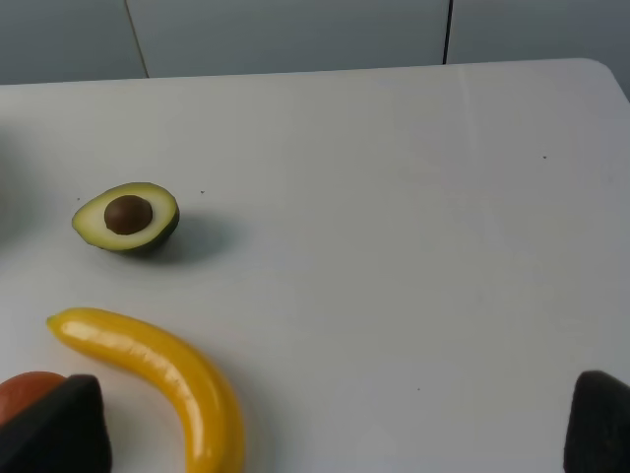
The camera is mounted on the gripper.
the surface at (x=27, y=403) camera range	353mm
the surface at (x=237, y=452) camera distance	349mm
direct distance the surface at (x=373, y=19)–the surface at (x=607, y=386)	737mm
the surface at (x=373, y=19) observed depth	773mm
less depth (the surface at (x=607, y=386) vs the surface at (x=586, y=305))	the surface at (x=607, y=386)
